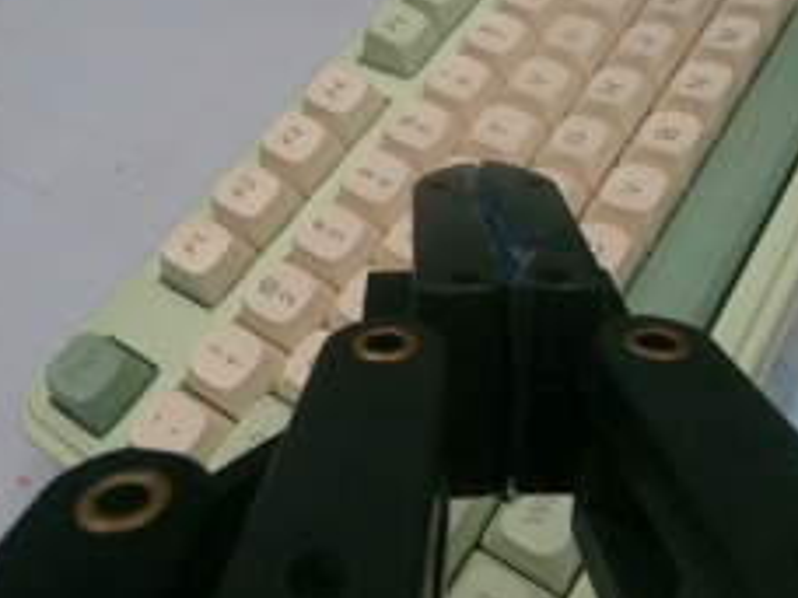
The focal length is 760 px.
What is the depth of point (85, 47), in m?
0.321
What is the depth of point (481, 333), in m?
0.086
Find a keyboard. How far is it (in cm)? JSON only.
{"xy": [645, 40], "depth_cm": 20.0}
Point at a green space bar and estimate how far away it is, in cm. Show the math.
Pixel: (680, 285)
Edge pixels: (719, 141), (786, 179)
Span in the image = √((786 − 719)² + (179 − 141)²) = 77 px
Real span ≈ 1.7 cm
Depth = focal length × real span / span in the image = 760 × 1.7 / 77 = 16.8 cm
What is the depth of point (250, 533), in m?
0.054
